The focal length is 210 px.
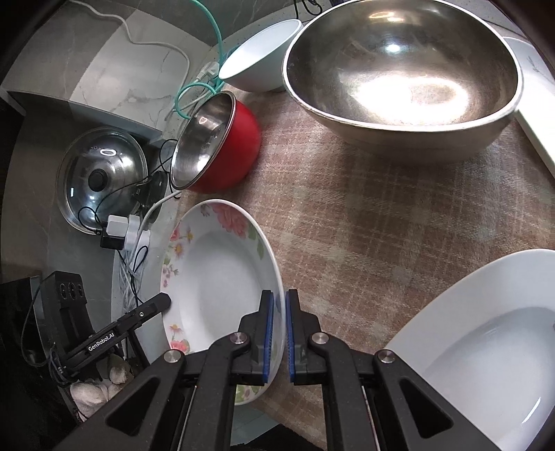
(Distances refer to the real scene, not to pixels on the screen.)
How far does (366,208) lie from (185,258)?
0.605 feet

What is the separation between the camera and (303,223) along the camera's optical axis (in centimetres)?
16.6

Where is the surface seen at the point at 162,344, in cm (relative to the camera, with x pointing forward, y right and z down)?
(37.0, -24.9, 22.1)

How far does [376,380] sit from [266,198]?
16.8 centimetres

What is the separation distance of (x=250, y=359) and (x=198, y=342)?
0.520 ft

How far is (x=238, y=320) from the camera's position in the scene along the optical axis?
173mm

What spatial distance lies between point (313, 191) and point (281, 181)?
0.114ft

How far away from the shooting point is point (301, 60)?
104 millimetres

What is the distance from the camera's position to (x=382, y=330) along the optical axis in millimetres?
119

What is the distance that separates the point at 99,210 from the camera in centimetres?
43.0

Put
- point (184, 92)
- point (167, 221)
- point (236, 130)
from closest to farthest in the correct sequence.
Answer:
point (236, 130) → point (184, 92) → point (167, 221)

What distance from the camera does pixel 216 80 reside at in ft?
1.13

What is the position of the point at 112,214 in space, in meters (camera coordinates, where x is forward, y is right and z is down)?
(0.464, -0.463, -0.074)

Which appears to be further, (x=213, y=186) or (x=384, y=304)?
(x=213, y=186)

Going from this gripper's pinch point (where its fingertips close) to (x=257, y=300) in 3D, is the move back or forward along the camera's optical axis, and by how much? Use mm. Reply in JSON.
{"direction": "forward", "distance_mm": 34}

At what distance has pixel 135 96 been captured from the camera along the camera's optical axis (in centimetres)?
32.3

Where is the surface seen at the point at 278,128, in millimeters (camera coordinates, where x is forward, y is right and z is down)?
(195, 0, -113)

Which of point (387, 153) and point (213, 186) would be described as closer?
point (387, 153)

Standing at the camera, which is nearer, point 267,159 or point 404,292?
point 404,292

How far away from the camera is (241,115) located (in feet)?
0.52

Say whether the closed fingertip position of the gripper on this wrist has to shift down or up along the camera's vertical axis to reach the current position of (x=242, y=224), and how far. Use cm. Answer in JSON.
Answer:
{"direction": "up", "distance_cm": 4.9}

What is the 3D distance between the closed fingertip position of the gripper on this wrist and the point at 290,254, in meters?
0.05

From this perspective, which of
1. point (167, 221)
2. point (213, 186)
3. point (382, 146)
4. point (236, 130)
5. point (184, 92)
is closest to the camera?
point (382, 146)

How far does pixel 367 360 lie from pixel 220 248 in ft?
0.52

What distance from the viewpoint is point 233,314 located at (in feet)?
0.58

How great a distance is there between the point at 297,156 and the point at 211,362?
0.541 ft

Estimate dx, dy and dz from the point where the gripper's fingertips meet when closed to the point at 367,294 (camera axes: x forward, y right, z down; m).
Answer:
(0.001, 0.058, -0.001)
